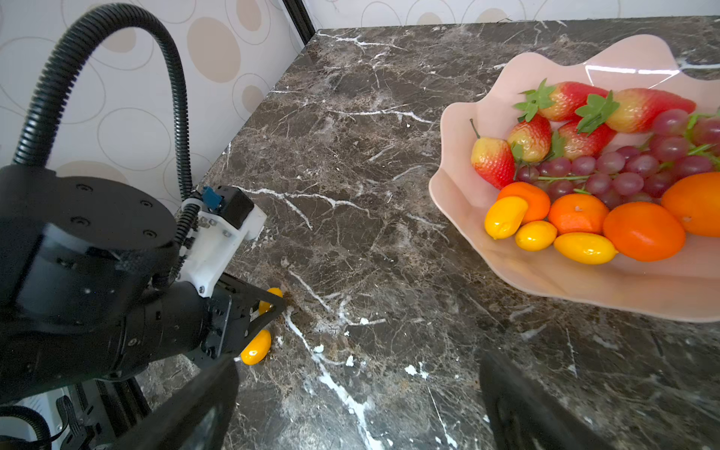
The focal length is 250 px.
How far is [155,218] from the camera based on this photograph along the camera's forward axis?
151 millimetres

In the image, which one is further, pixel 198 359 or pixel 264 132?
pixel 264 132

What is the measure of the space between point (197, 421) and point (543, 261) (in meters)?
0.254

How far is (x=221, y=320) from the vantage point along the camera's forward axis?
21.0 cm

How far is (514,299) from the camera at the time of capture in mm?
237

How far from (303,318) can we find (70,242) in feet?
0.734

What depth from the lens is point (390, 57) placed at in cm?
46.3

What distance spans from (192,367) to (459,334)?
0.332 m

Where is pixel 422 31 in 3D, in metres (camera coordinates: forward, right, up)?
(0.461, 0.115, 0.325)

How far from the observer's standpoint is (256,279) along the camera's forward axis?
13.81 inches

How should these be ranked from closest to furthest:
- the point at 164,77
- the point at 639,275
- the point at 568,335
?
the point at 639,275, the point at 568,335, the point at 164,77

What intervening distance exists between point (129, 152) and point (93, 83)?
0.107 m

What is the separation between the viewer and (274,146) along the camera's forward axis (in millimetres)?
469

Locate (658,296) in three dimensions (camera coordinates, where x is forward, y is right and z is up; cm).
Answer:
(16.4, 19.5, -4.6)

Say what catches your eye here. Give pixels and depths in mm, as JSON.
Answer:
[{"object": "pale pink fruit bowl", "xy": [459, 203], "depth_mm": 248}]

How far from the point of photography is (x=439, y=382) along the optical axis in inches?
9.01

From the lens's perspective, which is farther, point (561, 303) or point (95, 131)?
point (95, 131)

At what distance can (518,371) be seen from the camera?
80mm
